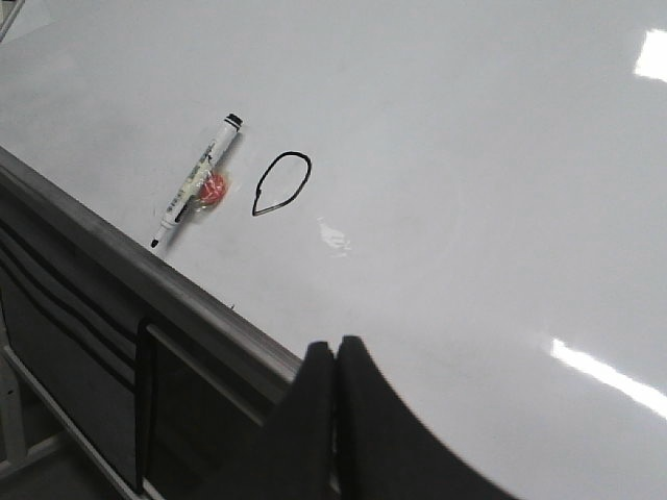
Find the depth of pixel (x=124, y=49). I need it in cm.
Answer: Estimated at 57.9 cm.
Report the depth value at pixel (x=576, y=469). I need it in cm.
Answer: Estimated at 29.1 cm.
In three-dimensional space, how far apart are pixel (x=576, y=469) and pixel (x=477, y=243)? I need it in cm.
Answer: Close to 14.6 cm.
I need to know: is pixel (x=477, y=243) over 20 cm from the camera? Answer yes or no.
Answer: yes
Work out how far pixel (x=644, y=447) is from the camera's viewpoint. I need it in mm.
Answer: Depth: 279 mm.
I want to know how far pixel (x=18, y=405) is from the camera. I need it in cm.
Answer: Roughly 107.0 cm from the viewpoint.
